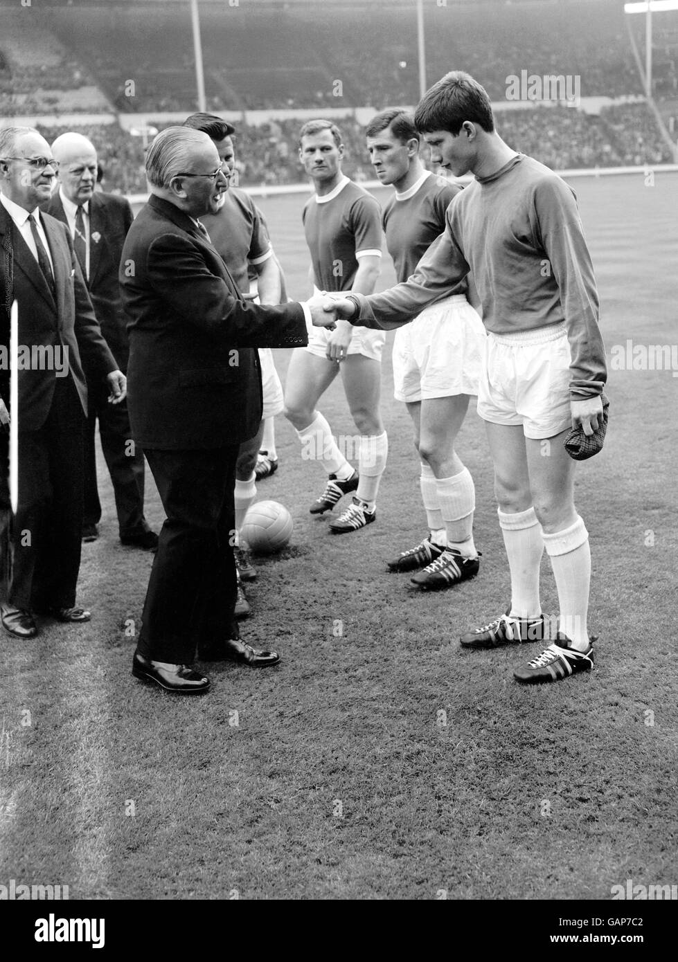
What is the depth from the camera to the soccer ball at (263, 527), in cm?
564.8
